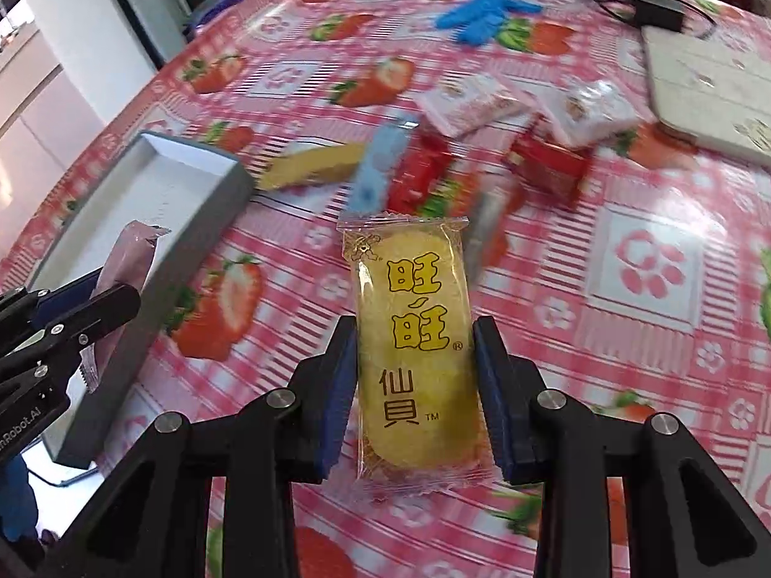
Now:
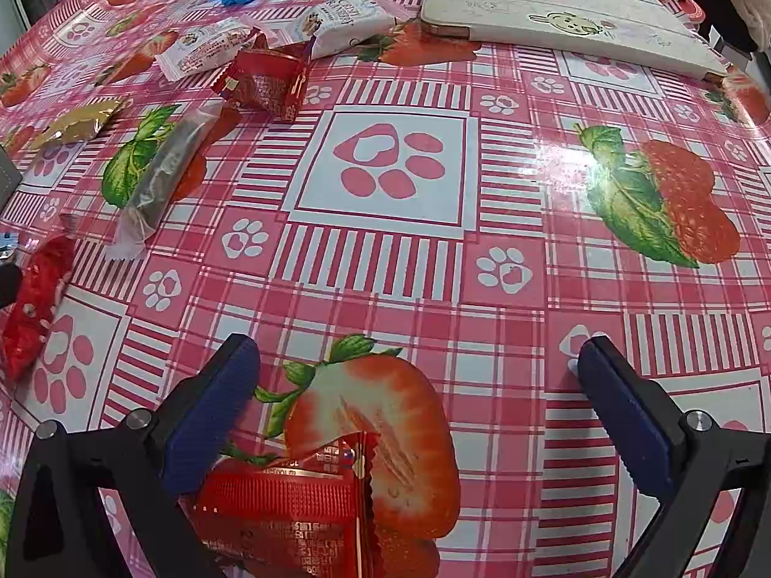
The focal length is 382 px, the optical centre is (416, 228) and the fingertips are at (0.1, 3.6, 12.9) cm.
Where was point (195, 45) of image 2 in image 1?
[461, 100]
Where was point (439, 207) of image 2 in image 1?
[680, 308]
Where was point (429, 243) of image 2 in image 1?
[673, 334]
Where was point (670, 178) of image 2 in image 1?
out of view
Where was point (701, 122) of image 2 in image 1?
out of view
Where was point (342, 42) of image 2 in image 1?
[602, 134]
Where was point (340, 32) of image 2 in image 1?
[602, 126]
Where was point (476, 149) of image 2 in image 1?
[702, 263]
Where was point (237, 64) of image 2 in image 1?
[527, 146]
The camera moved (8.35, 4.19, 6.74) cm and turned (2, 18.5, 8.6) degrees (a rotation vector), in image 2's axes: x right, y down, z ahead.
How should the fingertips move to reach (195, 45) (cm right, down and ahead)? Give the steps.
Same point in image 1: (461, 100)
Lens distortion: too large to triangulate
Estimated depth: about 21.0 cm
Right of the camera: about -15.3 cm
Down from the camera: about -12.7 cm
Offset = (right, down, depth) - fingertips = (-15.3, -12.7, 21.0) - (0.1, 3.6, 12.9) = (-15.4, -16.3, 8.1) cm
Is that point where the fingertips would close? no
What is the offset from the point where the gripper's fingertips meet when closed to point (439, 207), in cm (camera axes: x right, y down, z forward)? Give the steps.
Same point in image 1: (680, 308)
Lens distortion: too large to triangulate
Estimated depth: about 14.7 cm
Right of the camera = (x - centre x) * depth / focal length = (439 - 416) * 14.7 / 382 = 0.9 cm
Down from the camera = (y - centre y) * depth / focal length = (207 - 228) * 14.7 / 382 = -0.8 cm
Offset = (right, down, depth) - fingertips = (0.9, -0.8, 14.7) - (0.1, 3.6, 12.9) = (0.8, -4.4, 1.8) cm
Is that point where the fingertips would close? no
